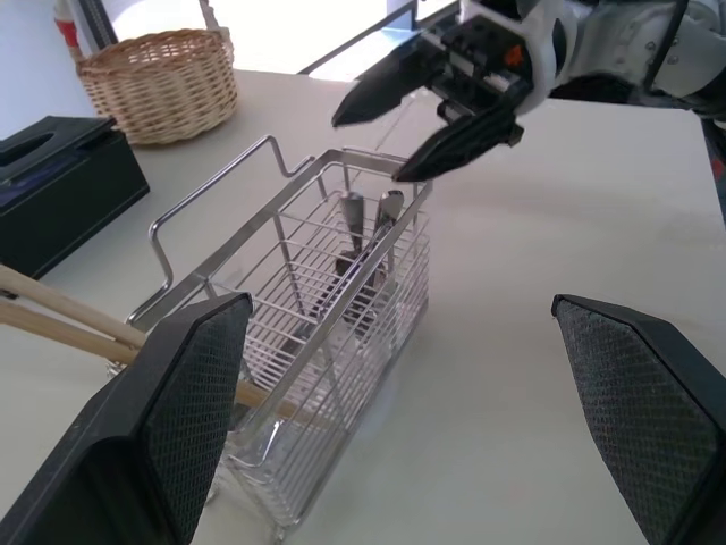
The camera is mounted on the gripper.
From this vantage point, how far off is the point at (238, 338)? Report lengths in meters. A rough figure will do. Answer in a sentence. The point at (238, 338) is at a depth of 0.09 m.
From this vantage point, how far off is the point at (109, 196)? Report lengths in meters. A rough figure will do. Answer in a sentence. The point at (109, 196) is at a depth of 0.50 m.
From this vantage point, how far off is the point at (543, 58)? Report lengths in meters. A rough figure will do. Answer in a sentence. The point at (543, 58) is at a depth of 0.25 m.
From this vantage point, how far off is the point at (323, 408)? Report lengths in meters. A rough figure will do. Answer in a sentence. The point at (323, 408) is at a depth of 0.27 m.
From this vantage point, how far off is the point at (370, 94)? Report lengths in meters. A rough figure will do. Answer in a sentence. The point at (370, 94) is at a depth of 0.27 m.
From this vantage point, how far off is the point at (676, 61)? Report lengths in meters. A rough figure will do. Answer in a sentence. The point at (676, 61) is at a depth of 0.28 m.
